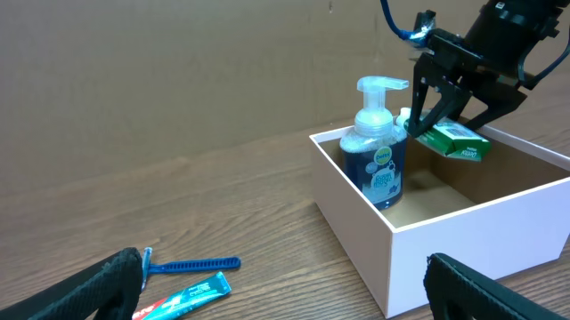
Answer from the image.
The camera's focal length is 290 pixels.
(1) Left/right offset of the toothpaste at [175, 306] with respect to the end effector in metres?
Solution: Roughly 0.107 m left.
(2) How far forward along the gripper's pointing direction does the box at [482, 212] sit relative to the gripper's fingertips in metres?
Solution: Roughly 0.105 m ahead of the tips.
(3) depth from camera for the toothpaste at [175, 306]
(in metres)
Solution: I'd say 0.275 m.
